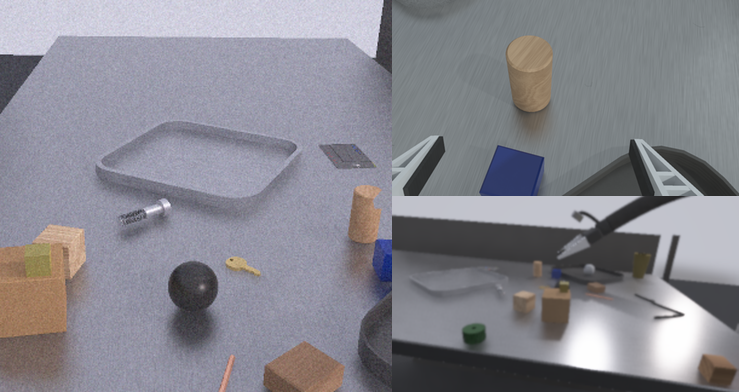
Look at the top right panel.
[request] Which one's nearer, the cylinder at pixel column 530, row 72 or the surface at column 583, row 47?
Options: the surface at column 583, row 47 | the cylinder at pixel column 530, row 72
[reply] the cylinder at pixel column 530, row 72
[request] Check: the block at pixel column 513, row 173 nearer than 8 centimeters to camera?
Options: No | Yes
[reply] No
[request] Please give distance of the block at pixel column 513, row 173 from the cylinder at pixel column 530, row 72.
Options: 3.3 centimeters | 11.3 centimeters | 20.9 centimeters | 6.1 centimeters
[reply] 6.1 centimeters
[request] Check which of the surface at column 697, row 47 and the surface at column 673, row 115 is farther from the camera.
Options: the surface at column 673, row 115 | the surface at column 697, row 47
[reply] the surface at column 697, row 47
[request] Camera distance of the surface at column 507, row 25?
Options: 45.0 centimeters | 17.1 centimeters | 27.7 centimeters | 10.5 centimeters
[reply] 27.7 centimeters
